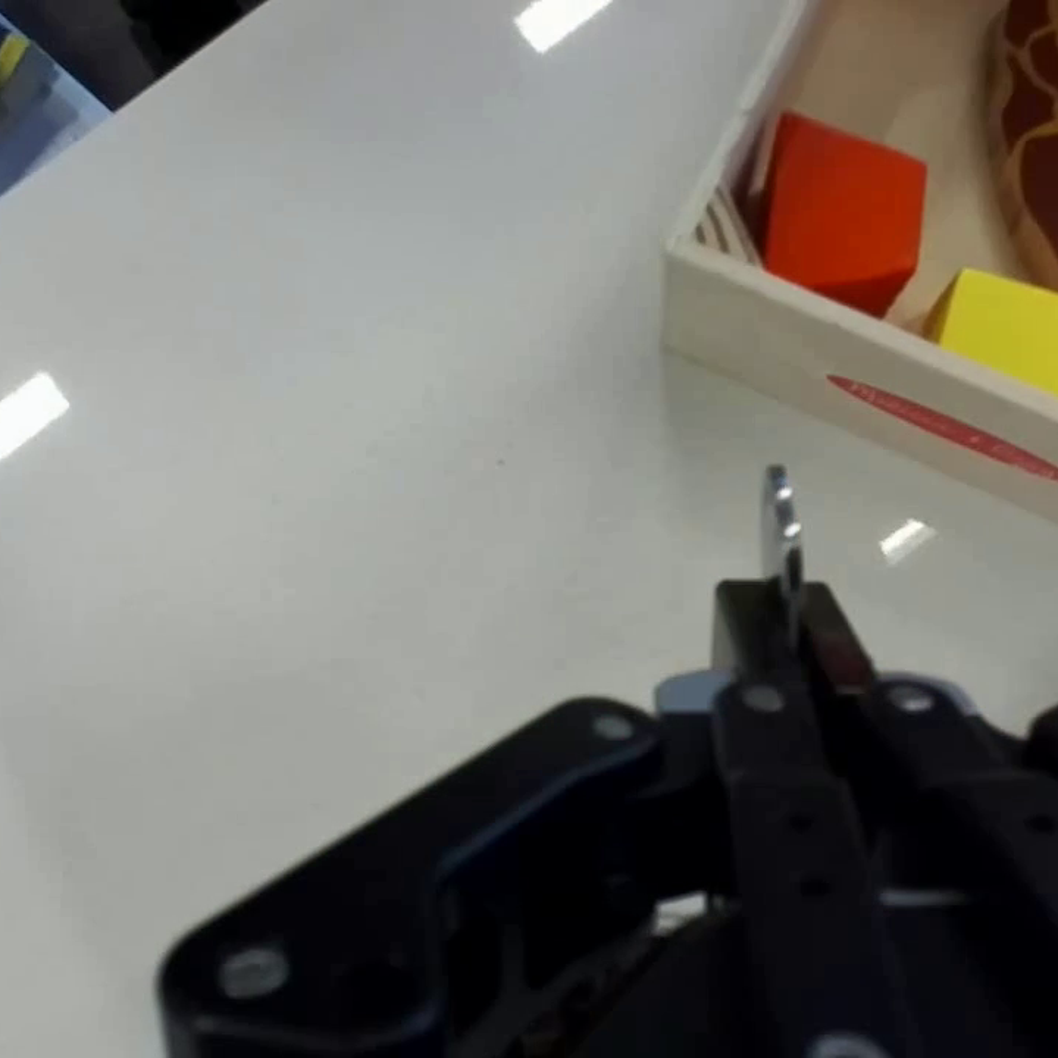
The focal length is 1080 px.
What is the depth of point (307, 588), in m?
0.265
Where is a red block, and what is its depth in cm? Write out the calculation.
Location: (842, 181)
Edges: (766, 189), (919, 245)
Span in the image = sqrt((919 - 766)^2 + (245 - 189)^2) = 163 px
Physical span: about 3.4 cm
Distance from the camera = focal length * physical span / span in the image = 1080 * 3.4 / 163 = 22.5 cm
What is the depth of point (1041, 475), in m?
0.226
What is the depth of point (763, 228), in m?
0.227
